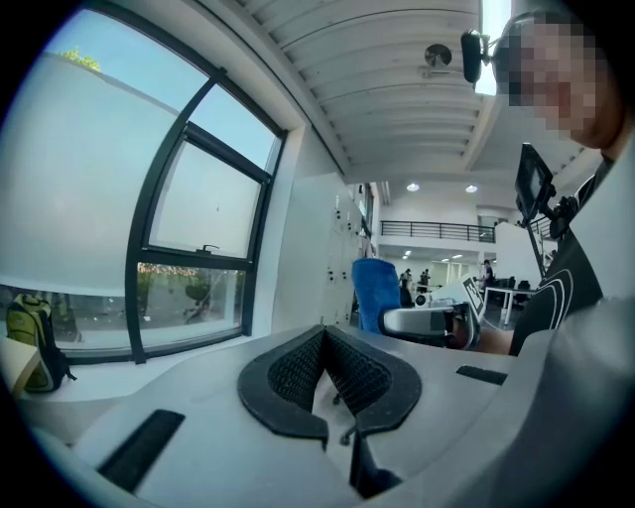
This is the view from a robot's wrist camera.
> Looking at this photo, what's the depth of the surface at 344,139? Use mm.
1856 mm
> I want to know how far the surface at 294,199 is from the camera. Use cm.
124.6 cm
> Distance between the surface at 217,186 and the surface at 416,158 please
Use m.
2.642 m
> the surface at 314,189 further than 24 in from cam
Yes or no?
Yes
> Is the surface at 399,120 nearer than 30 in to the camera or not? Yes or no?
No
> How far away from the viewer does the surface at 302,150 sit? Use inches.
53.0 in
